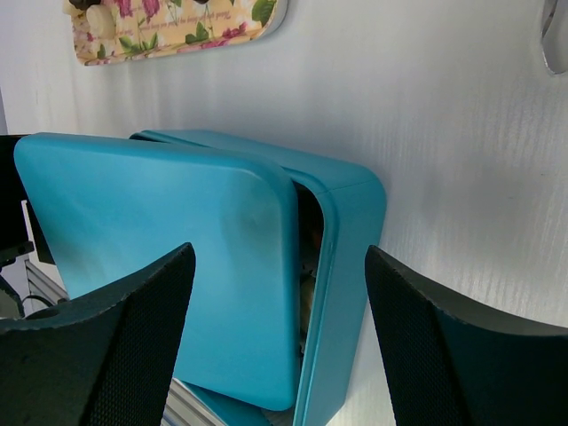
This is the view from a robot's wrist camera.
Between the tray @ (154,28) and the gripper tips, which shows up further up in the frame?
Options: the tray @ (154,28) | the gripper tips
the tray @ (154,28)
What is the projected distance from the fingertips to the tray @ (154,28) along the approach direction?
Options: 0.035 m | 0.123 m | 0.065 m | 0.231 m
0.231 m
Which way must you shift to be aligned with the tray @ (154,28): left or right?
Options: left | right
left
